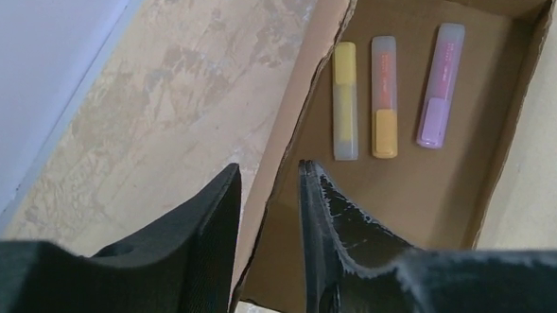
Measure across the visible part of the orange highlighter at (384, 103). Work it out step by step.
Real size ≈ 12.0 cm
Opposite edges: (383, 36), (385, 158)
Apparent size = √((385 - 383)² + (158 - 36)²) = 122 px
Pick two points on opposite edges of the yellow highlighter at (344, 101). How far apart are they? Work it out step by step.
Real size ≈ 11.7 cm
Opposite edges: (343, 43), (346, 160)
Apparent size = √((346 - 343)² + (160 - 43)²) = 117 px
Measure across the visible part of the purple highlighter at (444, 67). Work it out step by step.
Real size ≈ 12.1 cm
Opposite edges: (428, 148), (453, 23)
Apparent size = √((453 - 428)² + (148 - 23)²) = 127 px
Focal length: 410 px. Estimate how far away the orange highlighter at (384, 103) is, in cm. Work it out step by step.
Distance = focal length · real size / apparent size = 410 · 12.0 / 122 = 40.3 cm
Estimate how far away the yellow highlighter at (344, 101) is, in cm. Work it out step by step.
Distance = focal length · real size / apparent size = 410 · 11.7 / 117 = 41.0 cm
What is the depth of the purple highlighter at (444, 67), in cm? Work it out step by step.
Distance = focal length · real size / apparent size = 410 · 12.1 / 127 = 39.1 cm
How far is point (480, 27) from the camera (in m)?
0.385
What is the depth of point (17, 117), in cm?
50.4
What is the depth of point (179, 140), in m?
0.468
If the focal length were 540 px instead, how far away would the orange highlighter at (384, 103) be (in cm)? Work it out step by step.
Distance = focal length · real size / apparent size = 540 · 12.0 / 122 = 53.1 cm
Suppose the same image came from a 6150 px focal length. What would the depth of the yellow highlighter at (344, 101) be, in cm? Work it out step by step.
Distance = focal length · real size / apparent size = 6150 · 11.7 / 117 = 615.0 cm
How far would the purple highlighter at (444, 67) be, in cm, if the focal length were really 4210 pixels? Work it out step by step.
Distance = focal length · real size / apparent size = 4210 · 12.1 / 127 = 401.1 cm
